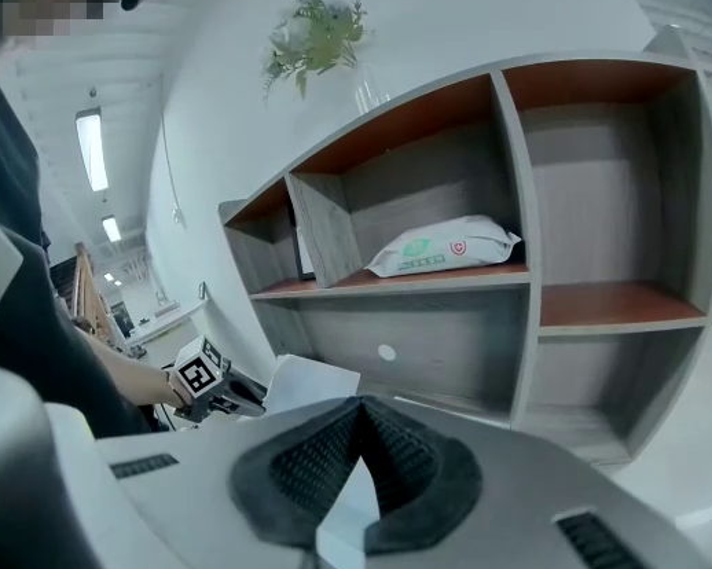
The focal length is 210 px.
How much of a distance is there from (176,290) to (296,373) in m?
2.302

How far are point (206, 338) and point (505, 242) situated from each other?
49.5 centimetres

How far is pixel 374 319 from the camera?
497 millimetres

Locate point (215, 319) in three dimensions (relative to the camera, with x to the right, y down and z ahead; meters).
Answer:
(-0.952, 0.230, 1.238)

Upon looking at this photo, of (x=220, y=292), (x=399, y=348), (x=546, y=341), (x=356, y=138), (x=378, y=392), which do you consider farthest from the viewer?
(x=220, y=292)

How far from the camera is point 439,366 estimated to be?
1.428 feet

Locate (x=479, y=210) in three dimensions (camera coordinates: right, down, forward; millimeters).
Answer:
(191, -116, 287)

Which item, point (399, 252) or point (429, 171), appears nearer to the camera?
point (399, 252)

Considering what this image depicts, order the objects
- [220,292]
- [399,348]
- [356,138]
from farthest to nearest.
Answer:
[220,292] > [399,348] > [356,138]

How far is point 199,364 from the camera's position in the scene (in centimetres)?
29.1

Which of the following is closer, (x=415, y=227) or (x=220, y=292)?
(x=415, y=227)

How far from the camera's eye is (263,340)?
86.8 cm

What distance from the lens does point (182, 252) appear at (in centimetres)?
123.3

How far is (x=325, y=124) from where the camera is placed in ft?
1.209

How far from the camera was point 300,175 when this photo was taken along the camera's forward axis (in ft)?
1.058

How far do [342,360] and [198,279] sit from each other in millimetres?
1148

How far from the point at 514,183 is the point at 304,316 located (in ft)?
2.066

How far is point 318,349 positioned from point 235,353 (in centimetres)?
89.7

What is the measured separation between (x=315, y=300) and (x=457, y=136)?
51.1cm

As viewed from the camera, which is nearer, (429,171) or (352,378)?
(429,171)

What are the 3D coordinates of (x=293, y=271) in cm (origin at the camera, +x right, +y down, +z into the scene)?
(-18.1, -3.8, 58.8)

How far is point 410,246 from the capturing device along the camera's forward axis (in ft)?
0.865

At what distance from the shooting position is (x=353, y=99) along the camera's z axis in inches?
12.52
